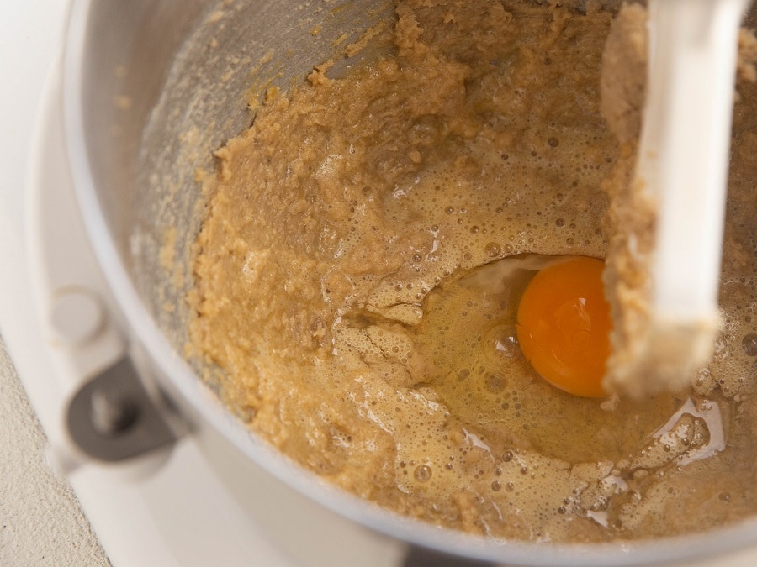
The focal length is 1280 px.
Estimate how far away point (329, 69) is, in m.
0.354
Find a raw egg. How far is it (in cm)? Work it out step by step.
Position in the image: (567, 325)
Endpoints: (562, 262), (572, 394)
Size in the image = sqrt((572 - 562)^2 + (394 - 262)^2) = 132 px
Real size ≈ 3.8 cm
Depth = focal length * real size / size in the image = 1280 * 3.8 / 132 = 36.8 cm
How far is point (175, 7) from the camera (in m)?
0.293
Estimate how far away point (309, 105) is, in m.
0.353
